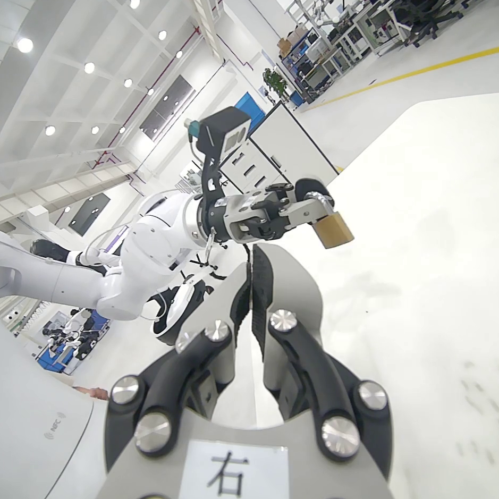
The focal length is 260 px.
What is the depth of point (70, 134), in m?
4.62
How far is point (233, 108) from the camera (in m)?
0.28
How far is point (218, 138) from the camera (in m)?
0.26
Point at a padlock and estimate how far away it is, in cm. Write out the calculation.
Location: (334, 229)
Endpoints: (325, 217), (341, 245)
Size in the image = √((341 - 325)² + (245 - 217)²) = 32 px
Real size ≈ 3.3 cm
Distance from the camera = focal length · real size / size in the image = 260 · 3.3 / 32 = 26.8 cm
